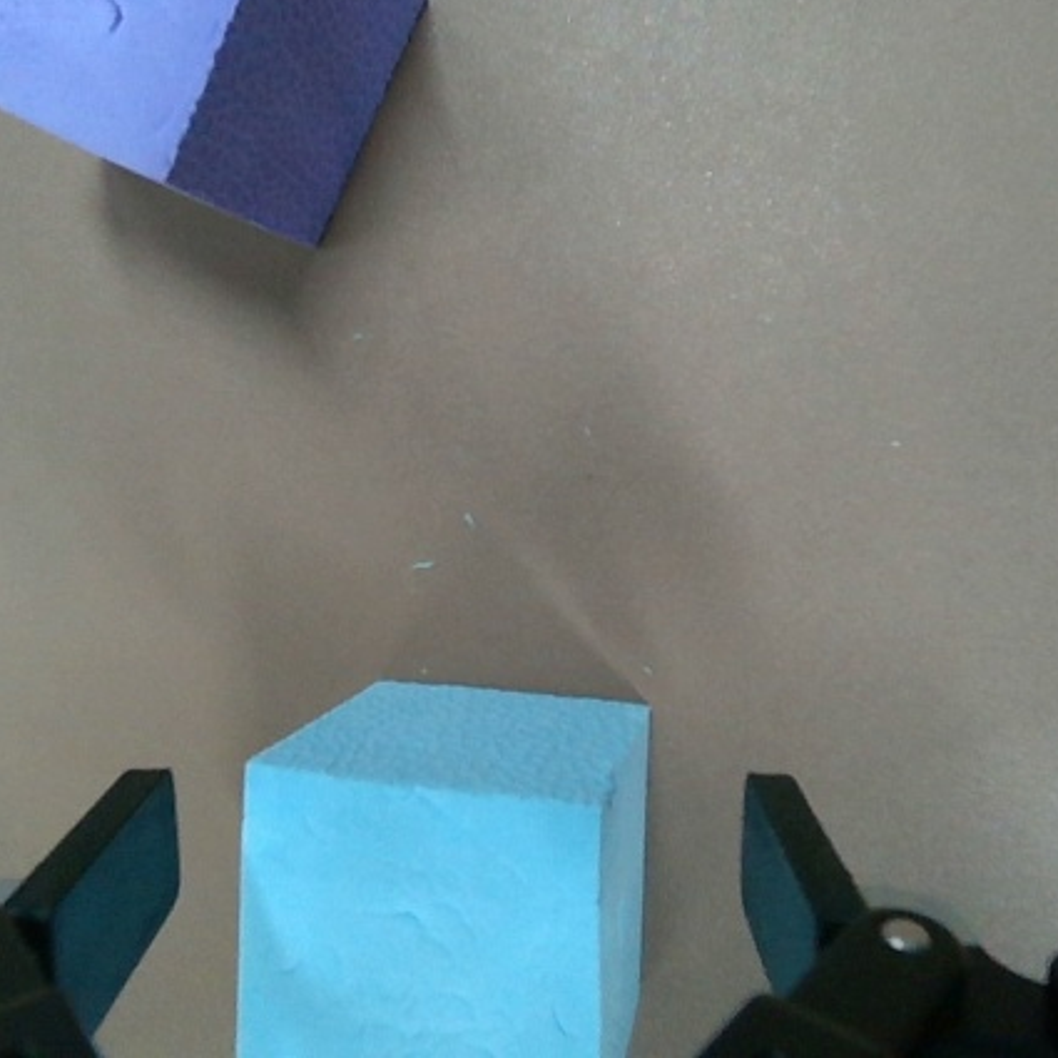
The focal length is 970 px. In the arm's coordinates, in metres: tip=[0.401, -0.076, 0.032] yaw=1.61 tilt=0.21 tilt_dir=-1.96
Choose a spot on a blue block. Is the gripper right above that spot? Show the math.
Blue block: at (200, 23)
Where the gripper would land: (460, 835)
Offset right in the picture ~ -0.035 m
Offset up in the picture ~ 0.133 m
Picture right, in the arm's axes = (cos(yaw), sin(yaw)) = (cos(1.61), sin(1.61)) = (-0.039, 0.999)
Picture up, in the arm's axes = (-sin(yaw), cos(yaw)) = (-0.999, -0.039)
Move = offset right * picture right + offset up * picture up = -0.035 * (-0.039, 0.999) + 0.133 * (-0.999, -0.039) = (-0.132, -0.040) m
Goal = tip + move = (0.401, -0.076) + (-0.132, -0.040) = (0.269, -0.116) m
Distance to move = sqrt((-0.132)**2 + (-0.040)**2) = 0.138 m
Lined up (within 0.02 m)? 0.138 >= 0.02, so no
